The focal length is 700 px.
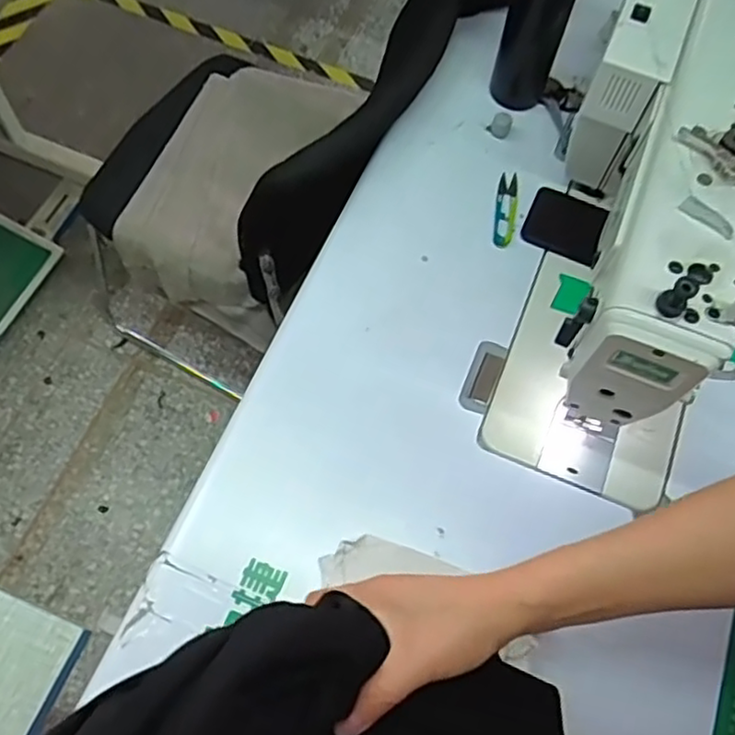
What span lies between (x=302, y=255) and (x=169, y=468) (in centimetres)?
66.8

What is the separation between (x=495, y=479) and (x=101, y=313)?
1.134 meters

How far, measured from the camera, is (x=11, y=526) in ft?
4.353

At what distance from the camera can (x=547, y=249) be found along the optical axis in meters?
0.750

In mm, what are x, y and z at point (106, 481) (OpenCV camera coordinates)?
(-513, 223, 1371)

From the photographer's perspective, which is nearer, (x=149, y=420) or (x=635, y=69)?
(x=635, y=69)

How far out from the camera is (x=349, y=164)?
0.783 meters

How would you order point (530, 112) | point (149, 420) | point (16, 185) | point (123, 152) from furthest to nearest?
1. point (16, 185)
2. point (149, 420)
3. point (123, 152)
4. point (530, 112)

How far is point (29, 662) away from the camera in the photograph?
564 millimetres

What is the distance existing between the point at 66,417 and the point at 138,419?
0.147 meters

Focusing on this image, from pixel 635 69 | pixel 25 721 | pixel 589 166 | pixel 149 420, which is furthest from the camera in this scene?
pixel 149 420

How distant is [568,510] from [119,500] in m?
0.988

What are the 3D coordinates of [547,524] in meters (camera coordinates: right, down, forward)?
(0.164, 0.143, 0.634)

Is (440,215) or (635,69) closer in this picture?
(635,69)

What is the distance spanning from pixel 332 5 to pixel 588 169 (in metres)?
1.508

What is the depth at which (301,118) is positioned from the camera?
1188 millimetres

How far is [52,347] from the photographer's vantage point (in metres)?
1.488

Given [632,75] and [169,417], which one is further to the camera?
[169,417]

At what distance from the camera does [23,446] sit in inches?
55.00

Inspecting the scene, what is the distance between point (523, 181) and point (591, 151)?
0.296 ft

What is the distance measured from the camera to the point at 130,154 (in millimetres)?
1124

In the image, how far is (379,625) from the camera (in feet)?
1.340

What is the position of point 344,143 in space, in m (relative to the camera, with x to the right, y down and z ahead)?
(-0.025, -0.249, 0.775)
